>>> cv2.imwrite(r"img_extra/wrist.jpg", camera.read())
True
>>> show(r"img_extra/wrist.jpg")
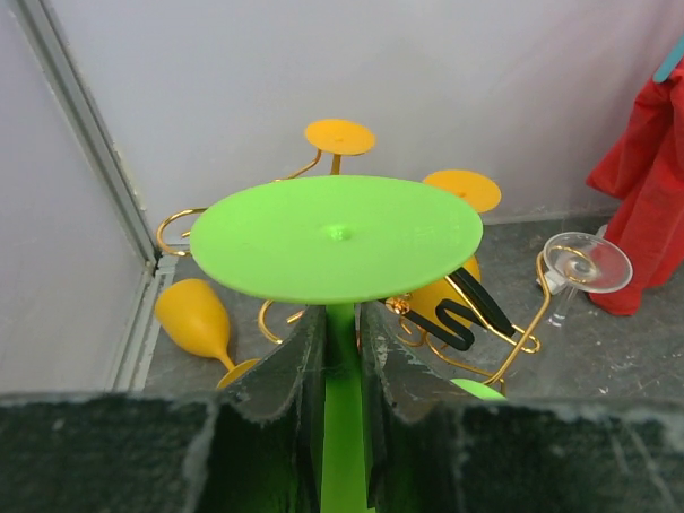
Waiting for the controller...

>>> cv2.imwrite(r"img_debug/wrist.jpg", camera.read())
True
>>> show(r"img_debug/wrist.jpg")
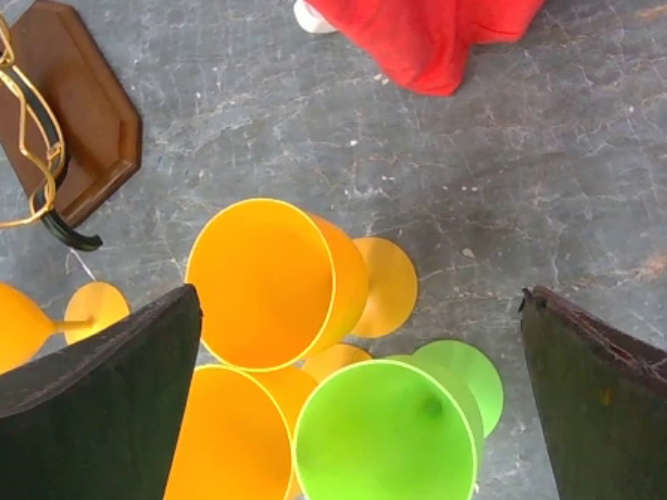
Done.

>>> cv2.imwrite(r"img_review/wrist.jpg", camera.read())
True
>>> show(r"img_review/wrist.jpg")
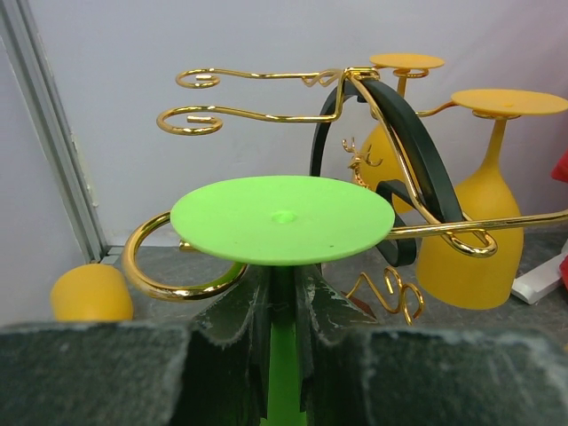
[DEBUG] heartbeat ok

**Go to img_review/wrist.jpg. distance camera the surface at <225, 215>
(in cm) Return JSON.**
{"estimate_cm": 11.8}

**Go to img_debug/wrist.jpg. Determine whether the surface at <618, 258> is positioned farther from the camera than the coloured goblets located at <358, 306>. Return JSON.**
{"estimate": true}

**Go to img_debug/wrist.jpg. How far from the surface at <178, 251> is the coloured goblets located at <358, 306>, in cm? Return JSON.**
{"estimate_cm": 24.2}

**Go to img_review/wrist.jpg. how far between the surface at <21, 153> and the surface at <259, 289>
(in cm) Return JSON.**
{"estimate_cm": 53.4}

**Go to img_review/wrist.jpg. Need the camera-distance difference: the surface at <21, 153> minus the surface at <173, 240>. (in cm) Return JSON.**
{"estimate_cm": -13.1}

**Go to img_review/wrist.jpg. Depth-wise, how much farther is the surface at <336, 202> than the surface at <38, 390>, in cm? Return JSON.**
{"estimate_cm": 9.8}

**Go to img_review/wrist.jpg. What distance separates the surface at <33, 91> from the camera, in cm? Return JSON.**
{"estimate_cm": 48.5}

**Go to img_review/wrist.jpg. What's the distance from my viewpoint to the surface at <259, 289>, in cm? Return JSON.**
{"estimate_cm": 9.9}

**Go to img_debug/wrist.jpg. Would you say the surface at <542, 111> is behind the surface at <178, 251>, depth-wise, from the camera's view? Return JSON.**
{"estimate": false}

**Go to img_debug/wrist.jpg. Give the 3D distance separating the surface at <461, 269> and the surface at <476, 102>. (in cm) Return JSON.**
{"estimate_cm": 12.1}

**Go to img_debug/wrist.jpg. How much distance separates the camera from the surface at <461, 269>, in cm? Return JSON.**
{"estimate_cm": 41.0}

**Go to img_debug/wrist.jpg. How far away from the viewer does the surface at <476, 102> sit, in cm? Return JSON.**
{"estimate_cm": 41.4}

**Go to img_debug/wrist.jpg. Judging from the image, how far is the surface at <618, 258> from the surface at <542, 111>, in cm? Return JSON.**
{"estimate_cm": 11.3}

